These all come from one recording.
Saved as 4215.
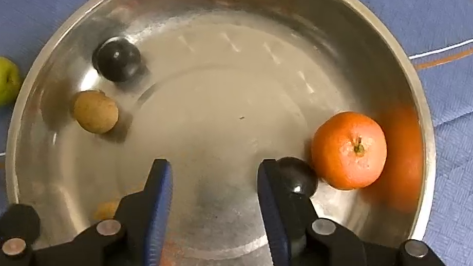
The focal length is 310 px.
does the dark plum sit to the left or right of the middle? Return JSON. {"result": "left"}
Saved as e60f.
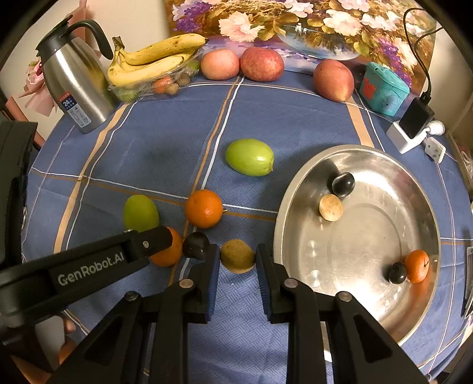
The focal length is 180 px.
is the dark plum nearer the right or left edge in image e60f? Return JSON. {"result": "right"}
